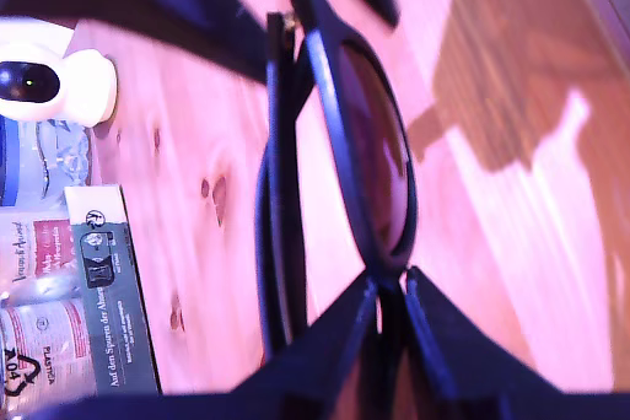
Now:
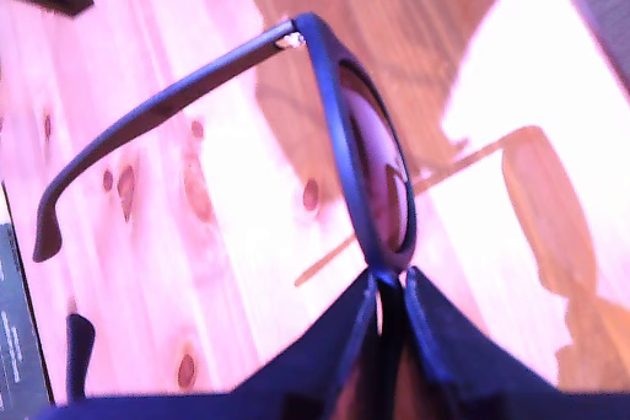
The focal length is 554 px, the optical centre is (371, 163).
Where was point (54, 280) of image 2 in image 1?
[161, 275]
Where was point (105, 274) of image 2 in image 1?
[201, 271]
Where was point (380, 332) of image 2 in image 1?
moved
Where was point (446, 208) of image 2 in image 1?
[492, 227]
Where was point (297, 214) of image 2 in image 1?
hidden
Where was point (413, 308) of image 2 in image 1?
on the gripper
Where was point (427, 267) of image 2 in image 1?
[475, 281]
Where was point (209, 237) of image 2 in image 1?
hidden
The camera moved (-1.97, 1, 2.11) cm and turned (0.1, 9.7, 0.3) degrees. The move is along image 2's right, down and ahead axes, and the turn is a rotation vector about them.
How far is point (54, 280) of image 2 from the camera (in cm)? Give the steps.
In image 1: (161, 275)
Lens distortion: small
With the camera's turn undone = (161, 275) rotated by (-0.1, -9.7, -0.3) degrees = (46, 287)
Disparity in x = 46 - 54 = -8 px, too small to triangulate
Depth ≈ 45.3 cm
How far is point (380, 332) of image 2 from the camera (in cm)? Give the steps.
In image 1: it moved, so can't triangulate
Depth ≈ 11.4 cm
